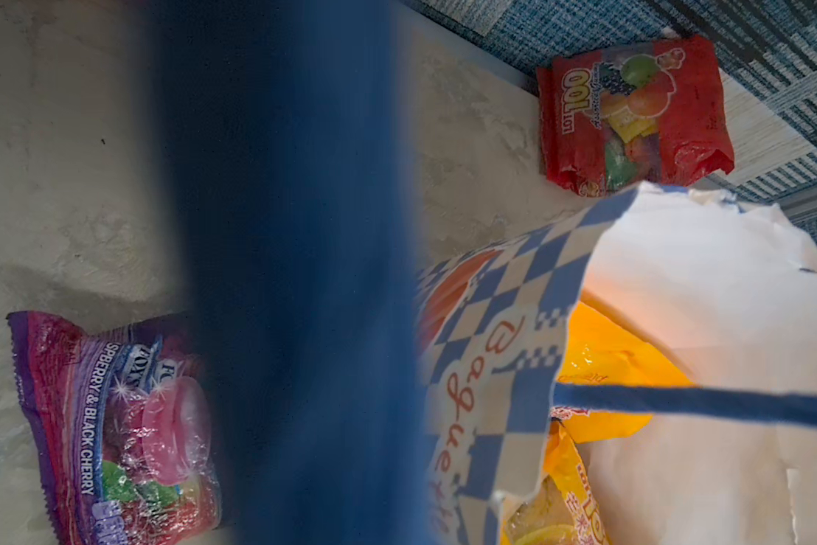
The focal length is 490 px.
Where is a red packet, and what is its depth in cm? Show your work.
Pixel: (637, 115)
Endpoints: (540, 132), (725, 105)
Apparent size = sqrt((725 - 540)^2 + (132 - 105)^2) = 187 px
Actual size ≈ 17.3 cm
Distance = focal length * actual size / apparent size = 490 * 17.3 / 187 = 45.3 cm
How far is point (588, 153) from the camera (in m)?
0.473
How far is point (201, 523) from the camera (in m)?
0.271
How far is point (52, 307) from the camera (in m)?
0.269
